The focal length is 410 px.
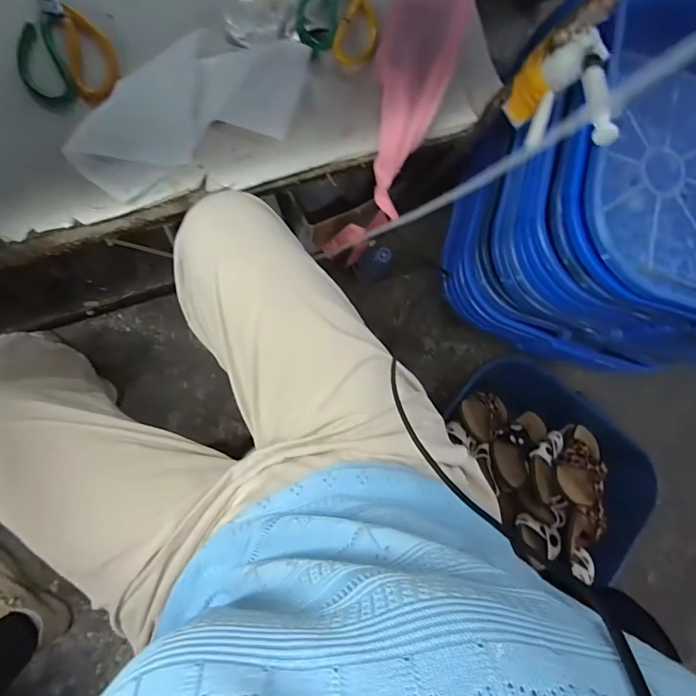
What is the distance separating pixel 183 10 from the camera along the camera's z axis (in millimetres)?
500

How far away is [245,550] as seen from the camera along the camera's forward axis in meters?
0.337

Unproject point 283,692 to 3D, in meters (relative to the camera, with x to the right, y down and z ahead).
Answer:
(-0.026, 0.136, 0.167)

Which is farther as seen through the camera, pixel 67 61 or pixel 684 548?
pixel 684 548

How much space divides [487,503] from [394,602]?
32.0 centimetres

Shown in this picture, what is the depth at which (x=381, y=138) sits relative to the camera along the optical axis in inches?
19.11

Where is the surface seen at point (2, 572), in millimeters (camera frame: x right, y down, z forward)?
(-697, 451, 818)

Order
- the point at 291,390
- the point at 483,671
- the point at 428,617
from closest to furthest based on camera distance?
the point at 483,671, the point at 428,617, the point at 291,390

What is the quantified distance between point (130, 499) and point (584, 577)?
2.736 ft

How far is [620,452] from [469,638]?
946mm

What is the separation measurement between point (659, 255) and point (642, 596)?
91.7 centimetres

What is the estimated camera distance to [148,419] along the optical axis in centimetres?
94.2

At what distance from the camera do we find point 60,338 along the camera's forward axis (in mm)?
892

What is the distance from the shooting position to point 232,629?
0.197m

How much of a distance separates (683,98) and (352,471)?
85.9 cm

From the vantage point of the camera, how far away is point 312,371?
42.2 cm

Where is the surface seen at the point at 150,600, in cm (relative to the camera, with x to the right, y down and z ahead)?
(-19.7, 25.0, 41.2)

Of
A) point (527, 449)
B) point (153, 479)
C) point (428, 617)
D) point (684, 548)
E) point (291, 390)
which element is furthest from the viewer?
point (684, 548)

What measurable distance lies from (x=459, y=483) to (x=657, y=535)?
115.5 cm

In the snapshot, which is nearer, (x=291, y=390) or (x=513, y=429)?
(x=291, y=390)

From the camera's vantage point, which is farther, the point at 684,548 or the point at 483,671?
the point at 684,548

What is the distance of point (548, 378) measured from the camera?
3.166 feet

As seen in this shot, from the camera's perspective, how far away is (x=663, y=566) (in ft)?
3.993
